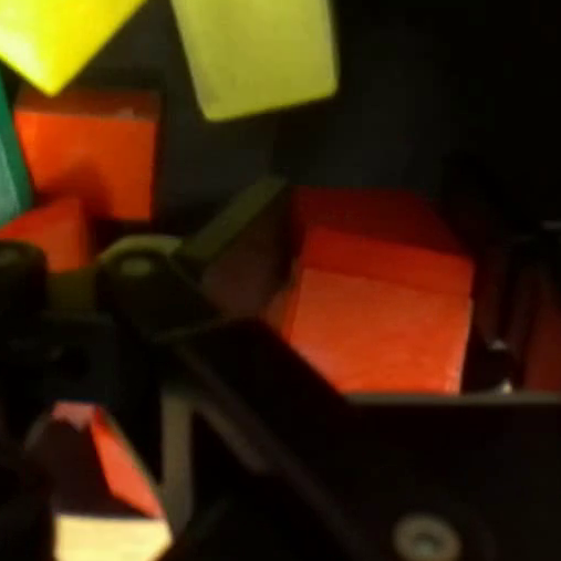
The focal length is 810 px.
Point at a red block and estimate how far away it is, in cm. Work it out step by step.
Location: (86, 131)
Edge pixels: (22, 150), (154, 157)
Size in the image = √((154 − 22)² + (157 − 150)²) = 132 px
True size ≈ 2.9 cm
Distance from the camera = focal length × true size / size in the image = 810 × 2.9 / 132 = 17.8 cm
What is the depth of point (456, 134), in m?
0.183
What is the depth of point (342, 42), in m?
0.188
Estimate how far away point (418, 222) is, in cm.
15.5
